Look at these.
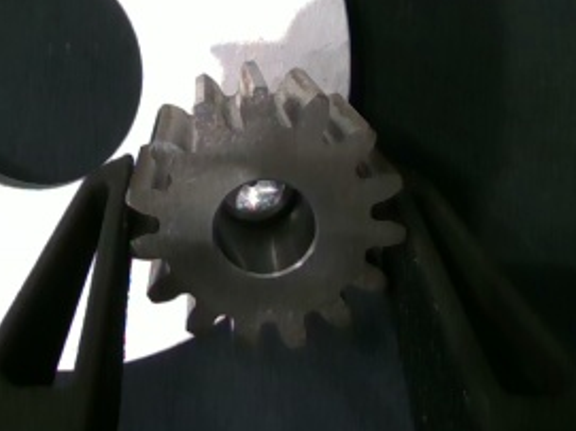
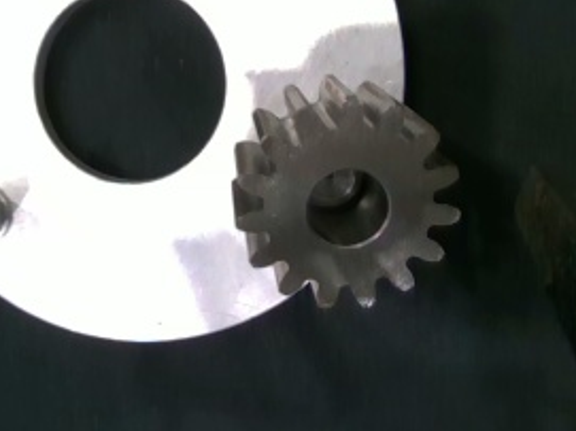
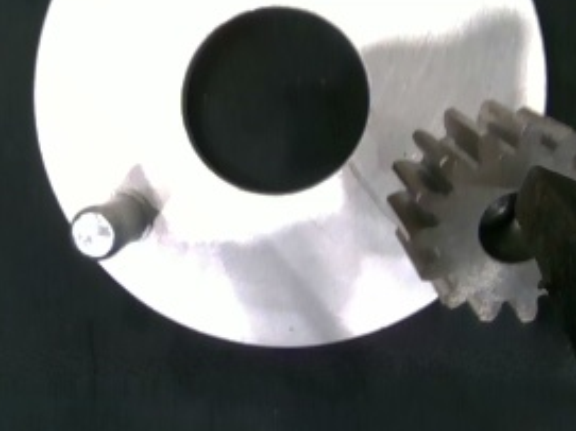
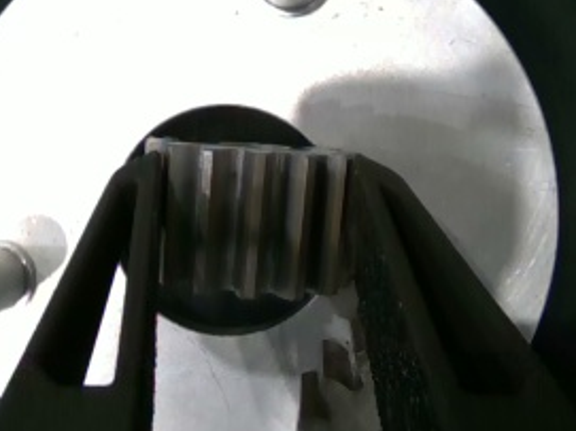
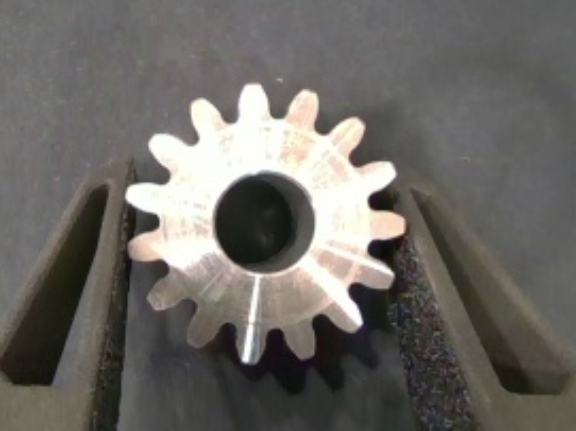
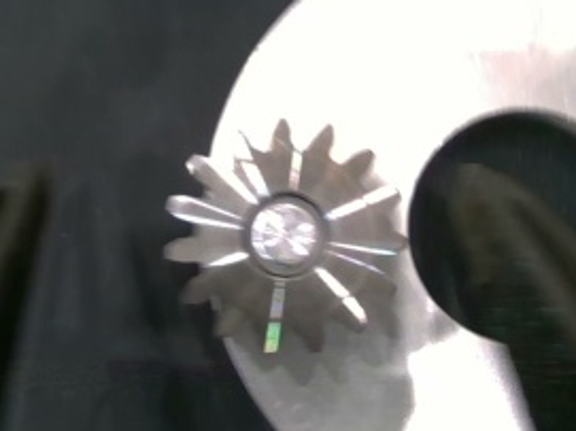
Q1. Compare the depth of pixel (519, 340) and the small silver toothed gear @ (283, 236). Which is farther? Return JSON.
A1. {"value": "small silver toothed gear @ (283, 236)"}

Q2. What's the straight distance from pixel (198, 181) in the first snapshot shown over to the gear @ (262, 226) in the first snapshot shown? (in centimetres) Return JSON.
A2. {"value_cm": 2.0}

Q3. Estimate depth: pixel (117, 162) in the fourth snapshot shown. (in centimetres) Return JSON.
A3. {"value_cm": 14.2}

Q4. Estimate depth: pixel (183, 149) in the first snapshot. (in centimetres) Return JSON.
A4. {"value_cm": 10.0}

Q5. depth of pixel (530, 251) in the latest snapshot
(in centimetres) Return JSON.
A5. {"value_cm": 10.6}

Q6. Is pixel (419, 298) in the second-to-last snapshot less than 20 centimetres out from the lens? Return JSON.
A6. {"value": true}

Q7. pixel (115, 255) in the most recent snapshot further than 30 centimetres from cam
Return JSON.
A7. {"value": false}

